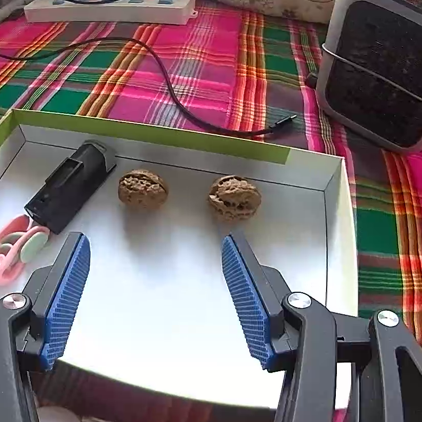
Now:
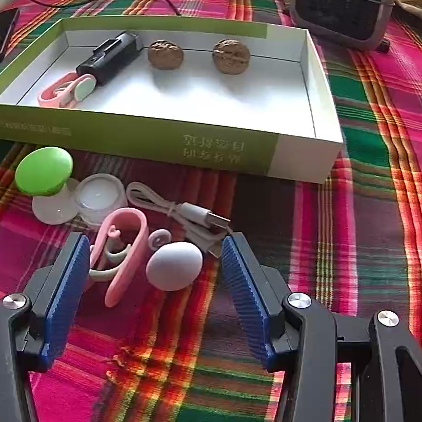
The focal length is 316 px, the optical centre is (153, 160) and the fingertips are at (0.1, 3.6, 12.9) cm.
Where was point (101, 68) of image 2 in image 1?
[55, 213]
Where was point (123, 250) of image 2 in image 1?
out of view
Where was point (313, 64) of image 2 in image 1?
[341, 214]
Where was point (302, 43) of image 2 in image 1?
[332, 175]
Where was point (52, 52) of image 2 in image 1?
[3, 156]
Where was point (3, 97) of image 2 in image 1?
out of view
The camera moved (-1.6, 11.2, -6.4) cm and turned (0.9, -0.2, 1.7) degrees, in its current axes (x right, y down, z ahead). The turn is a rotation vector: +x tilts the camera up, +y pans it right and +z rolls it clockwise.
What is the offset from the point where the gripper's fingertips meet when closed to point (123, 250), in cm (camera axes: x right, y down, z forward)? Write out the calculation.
In image 1: out of view, so can't triangulate
Depth ≈ 14.3 cm
Right of the camera = (x − centre x) × depth ÷ focal length = (123 − 153) × 14.3 ÷ 316 = -1.4 cm
Down from the camera = (y − centre y) × depth ÷ focal length = (250 − 160) × 14.3 ÷ 316 = 4.1 cm
Offset = (right, down, depth) − fingertips = (-1.4, 4.1, 14.3) − (0.1, 3.6, 12.9) = (-1.5, 0.5, 1.4) cm
Is that point where the fingertips would close? maybe
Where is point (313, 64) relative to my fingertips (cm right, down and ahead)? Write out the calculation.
In image 1: (341, 214)
Lens distortion: too large to triangulate
Depth ≈ 21.6 cm
Right of the camera ≈ 12.5 cm
Down from the camera ≈ -7.5 cm
Offset = (right, down, depth) − fingertips = (12.5, -7.5, 21.6) − (0.1, 3.6, 12.9) = (12.4, -11.1, 8.7) cm
Is that point where the fingertips would close? no
